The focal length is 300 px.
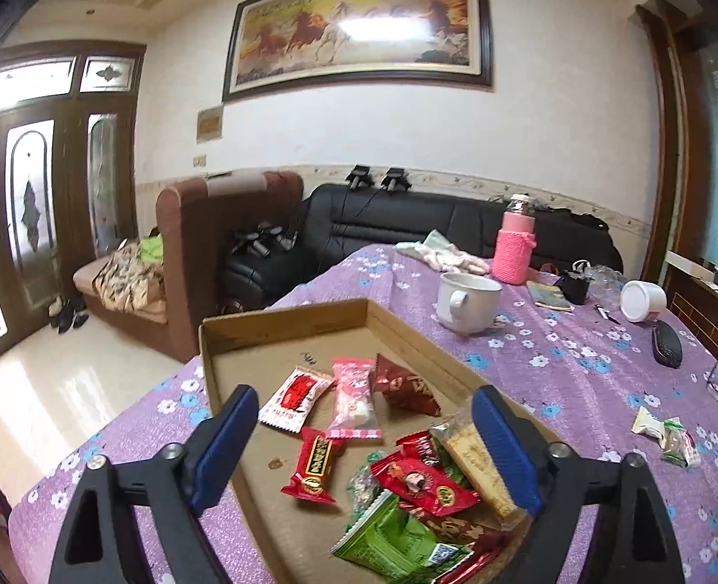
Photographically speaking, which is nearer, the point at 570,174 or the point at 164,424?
the point at 164,424

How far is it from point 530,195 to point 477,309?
4.987ft

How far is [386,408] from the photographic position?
0.243 meters

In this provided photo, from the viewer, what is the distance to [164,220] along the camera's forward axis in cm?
105.6

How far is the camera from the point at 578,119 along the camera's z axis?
119.3 centimetres

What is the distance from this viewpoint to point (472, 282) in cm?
41.1

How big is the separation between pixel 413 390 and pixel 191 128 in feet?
9.004

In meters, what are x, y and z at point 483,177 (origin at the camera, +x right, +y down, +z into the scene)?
(0.716, -0.669, 1.538)

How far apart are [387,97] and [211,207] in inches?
47.27

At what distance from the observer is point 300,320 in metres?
0.334

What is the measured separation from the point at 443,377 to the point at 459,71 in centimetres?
181.0

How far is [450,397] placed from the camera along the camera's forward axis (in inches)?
10.30

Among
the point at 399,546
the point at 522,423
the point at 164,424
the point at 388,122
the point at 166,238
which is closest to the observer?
the point at 522,423

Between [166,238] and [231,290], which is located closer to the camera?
[166,238]

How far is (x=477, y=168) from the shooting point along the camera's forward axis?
1531 millimetres

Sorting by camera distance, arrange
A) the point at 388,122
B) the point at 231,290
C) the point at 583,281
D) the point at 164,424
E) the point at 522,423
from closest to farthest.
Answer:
the point at 522,423 < the point at 164,424 < the point at 583,281 < the point at 231,290 < the point at 388,122

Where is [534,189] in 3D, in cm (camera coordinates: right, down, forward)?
(101.4, -60.8, 144.9)

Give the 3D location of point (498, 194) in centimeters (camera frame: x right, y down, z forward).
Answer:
(80.8, -57.6, 154.1)

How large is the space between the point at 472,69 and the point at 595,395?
181.3 cm

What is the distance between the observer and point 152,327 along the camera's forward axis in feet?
4.527

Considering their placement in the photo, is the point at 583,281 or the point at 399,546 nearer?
the point at 399,546

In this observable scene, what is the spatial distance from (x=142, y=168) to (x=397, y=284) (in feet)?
10.453

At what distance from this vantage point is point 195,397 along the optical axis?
0.229 m
